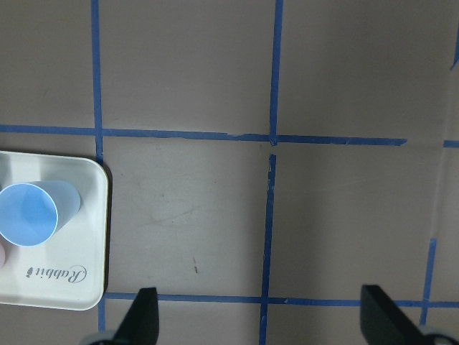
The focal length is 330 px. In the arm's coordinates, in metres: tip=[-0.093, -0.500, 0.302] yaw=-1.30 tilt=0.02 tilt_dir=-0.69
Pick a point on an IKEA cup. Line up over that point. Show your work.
IKEA cup: at (36, 208)
Spot straight below the gripper: (238, 192)
Offset right in the image ≈ -0.274 m
Offset up in the image ≈ -0.013 m
Image right, in the arm's axes = (cos(yaw), sin(yaw)) = (cos(-1.30), sin(-1.30)) = (0.267, -0.964)
Image up, in the arm's axes = (-sin(yaw), cos(yaw)) = (0.964, 0.267)
Move = offset right * image right + offset up * image up = -0.274 * (0.267, -0.964) + (-0.013) * (0.964, 0.267) = (-0.086, 0.261) m
Goal = tip + move = (-0.093, -0.500) + (-0.086, 0.261) = (-0.179, -0.239) m
Length of the move = sqrt((-0.086)^2 + 0.261^2) = 0.275 m
Already lined up (within 0.02 m)? 0.275 >= 0.02, so no
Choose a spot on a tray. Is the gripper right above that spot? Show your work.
Tray: at (58, 273)
Spot straight below the gripper: (238, 192)
Offset right in the image ≈ -0.265 m
Offset up in the image ≈ -0.115 m
Image right, in the arm's axes = (cos(yaw), sin(yaw)) = (cos(-1.30), sin(-1.30)) = (0.267, -0.964)
Image up, in the arm's axes = (-sin(yaw), cos(yaw)) = (0.964, 0.267)
Move = offset right * image right + offset up * image up = -0.265 * (0.267, -0.964) + (-0.115) * (0.964, 0.267) = (-0.182, 0.225) m
Goal = tip + move = (-0.093, -0.500) + (-0.182, 0.225) = (-0.275, -0.275) m
Length of the move = sqrt((-0.182)^2 + 0.225^2) = 0.289 m
Lined up (within 0.02 m)? 0.289 >= 0.02, so no
